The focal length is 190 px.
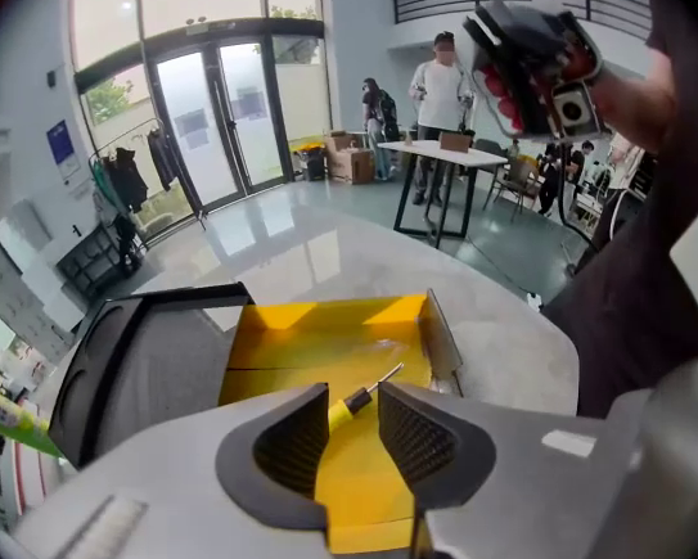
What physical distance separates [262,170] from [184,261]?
2.038 metres

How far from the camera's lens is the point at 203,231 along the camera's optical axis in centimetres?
222.1

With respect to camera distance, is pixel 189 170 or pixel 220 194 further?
pixel 220 194

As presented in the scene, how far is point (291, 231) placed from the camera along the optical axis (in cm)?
40.3

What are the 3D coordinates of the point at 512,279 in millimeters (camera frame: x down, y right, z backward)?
(-10, 1229, -1198)

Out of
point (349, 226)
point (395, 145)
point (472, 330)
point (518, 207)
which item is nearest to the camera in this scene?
point (472, 330)

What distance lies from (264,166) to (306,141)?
0.878 m

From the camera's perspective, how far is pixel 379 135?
2.408 m

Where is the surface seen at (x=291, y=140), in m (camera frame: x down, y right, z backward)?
(-2.383, -0.989, -2.855)

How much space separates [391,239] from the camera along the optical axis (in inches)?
13.83

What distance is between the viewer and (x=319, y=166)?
10.144 feet

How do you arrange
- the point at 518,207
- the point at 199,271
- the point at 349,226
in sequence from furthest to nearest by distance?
the point at 518,207 > the point at 199,271 > the point at 349,226

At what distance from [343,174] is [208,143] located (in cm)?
212.0

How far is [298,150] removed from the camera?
2936 mm

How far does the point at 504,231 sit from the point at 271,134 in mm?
3551

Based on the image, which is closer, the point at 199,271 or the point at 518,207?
the point at 199,271

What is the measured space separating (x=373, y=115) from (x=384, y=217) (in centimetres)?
169.3

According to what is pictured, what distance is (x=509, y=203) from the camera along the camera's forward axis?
2210mm

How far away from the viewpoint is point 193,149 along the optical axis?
203.5 cm

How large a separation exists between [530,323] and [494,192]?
11.151 ft

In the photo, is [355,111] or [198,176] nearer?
[198,176]

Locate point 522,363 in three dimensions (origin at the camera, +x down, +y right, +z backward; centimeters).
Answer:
(9.4, 19.8, -16.4)

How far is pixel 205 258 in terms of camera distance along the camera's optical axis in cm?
173.2
